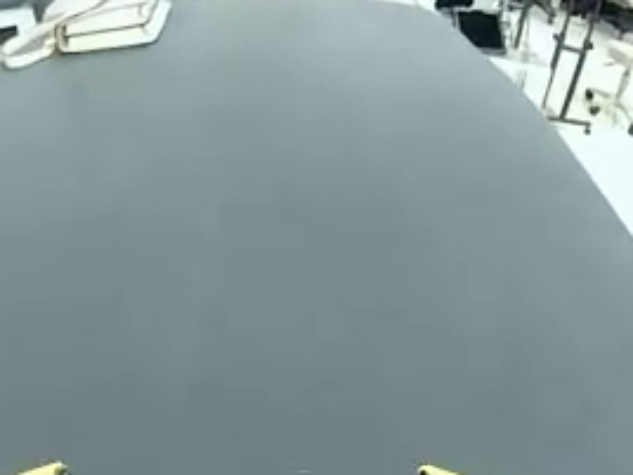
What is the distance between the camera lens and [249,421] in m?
0.242

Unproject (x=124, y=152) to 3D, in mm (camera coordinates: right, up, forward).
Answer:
(-168, 79, 417)

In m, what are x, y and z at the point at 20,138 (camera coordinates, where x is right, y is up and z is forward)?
(-0.292, 0.109, 0.434)

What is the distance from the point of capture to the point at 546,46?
297.2cm

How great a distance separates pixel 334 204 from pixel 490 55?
1.933 meters

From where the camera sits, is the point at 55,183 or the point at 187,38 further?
the point at 187,38

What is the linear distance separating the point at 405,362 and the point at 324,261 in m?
0.090

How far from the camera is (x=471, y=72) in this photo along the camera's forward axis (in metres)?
0.624

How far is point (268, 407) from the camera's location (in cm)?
25.0

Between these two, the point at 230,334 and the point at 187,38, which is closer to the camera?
the point at 230,334

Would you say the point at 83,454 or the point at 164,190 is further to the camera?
the point at 164,190

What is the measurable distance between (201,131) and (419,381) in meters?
0.301

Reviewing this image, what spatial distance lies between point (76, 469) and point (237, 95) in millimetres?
402

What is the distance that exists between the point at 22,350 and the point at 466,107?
494mm

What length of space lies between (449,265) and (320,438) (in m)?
0.161

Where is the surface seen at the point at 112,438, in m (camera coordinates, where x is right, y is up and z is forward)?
(-0.103, -0.101, 0.224)

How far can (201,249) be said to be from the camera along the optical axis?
0.333m

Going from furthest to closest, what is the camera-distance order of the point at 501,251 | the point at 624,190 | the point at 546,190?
the point at 624,190 → the point at 546,190 → the point at 501,251

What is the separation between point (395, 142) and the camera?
45.9 cm

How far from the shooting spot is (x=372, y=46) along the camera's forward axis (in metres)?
0.655

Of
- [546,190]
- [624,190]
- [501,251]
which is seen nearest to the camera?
[501,251]

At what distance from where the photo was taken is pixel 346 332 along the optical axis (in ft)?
0.959

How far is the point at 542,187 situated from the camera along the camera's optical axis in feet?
1.426
